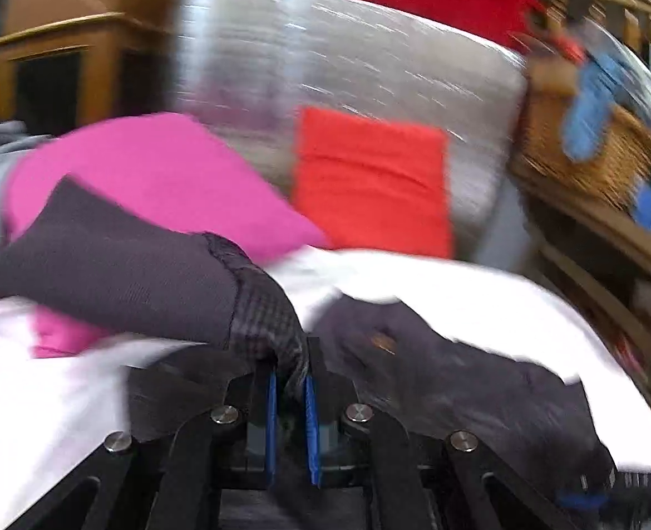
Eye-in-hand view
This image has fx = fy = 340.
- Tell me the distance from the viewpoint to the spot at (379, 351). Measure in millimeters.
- around 366 mm
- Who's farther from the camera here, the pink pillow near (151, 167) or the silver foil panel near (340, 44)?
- the silver foil panel
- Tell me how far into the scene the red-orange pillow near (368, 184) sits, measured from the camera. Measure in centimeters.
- around 76.0 cm
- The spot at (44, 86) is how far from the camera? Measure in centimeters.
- around 51.0 cm
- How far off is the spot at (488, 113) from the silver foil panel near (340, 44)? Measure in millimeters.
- around 454 mm
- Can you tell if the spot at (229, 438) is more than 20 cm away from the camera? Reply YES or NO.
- NO
